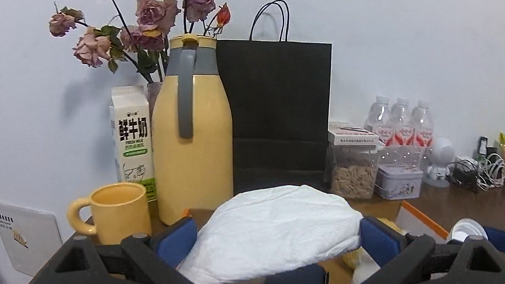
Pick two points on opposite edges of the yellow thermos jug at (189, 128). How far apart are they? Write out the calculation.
Real size ≈ 13.2 cm
Edge pixels: (151, 130), (232, 127)
Apparent size = √((232 − 151)² + (130 − 127)²) = 81 px
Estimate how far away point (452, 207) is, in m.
0.538
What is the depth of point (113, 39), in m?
0.463
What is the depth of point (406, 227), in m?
0.378
